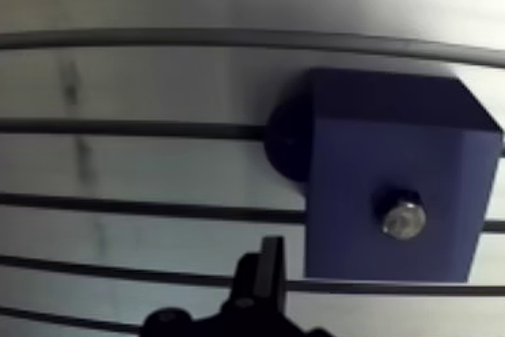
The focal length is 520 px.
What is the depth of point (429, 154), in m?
0.196
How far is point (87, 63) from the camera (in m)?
0.247
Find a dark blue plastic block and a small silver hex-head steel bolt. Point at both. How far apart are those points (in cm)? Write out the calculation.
Dark blue plastic block: at (371, 135), depth ≈ 19.3 cm
Small silver hex-head steel bolt: at (402, 219), depth ≈ 20.3 cm
Offset in the image plane ≈ 3.5 cm
Depth offset = 20.3 - 19.3 = 1.0 cm
Total distance = sqrt(offset in the image plane^2 + depth offset^2) = sqrt(3.5^2 + 1.0^2) = 3.6 cm
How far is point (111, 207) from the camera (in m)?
0.295
